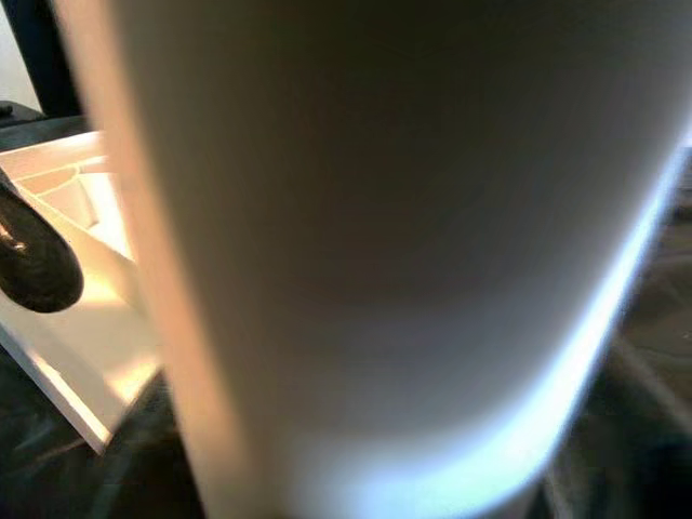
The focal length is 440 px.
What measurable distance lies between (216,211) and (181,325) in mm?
23

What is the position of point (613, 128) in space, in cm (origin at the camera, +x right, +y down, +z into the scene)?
(2.9, -1.4, 4.8)

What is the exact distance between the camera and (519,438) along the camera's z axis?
0.063 meters

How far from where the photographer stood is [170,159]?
0.187 ft

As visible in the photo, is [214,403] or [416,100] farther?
[214,403]

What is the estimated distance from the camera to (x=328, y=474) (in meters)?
0.062

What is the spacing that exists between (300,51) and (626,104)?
0.115 feet

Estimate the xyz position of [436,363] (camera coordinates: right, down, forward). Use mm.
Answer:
(11, 14, 55)

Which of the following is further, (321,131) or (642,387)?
(642,387)

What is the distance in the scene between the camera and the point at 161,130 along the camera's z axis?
56 millimetres

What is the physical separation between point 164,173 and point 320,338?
0.031m

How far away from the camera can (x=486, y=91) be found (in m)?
0.042

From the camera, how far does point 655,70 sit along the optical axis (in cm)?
4.6

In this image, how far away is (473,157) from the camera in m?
0.044

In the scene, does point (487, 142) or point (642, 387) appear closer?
point (487, 142)

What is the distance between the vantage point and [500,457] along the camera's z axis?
0.062 meters

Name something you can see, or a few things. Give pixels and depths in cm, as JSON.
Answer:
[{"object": "leg", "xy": [368, 249], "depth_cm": 4.8}]
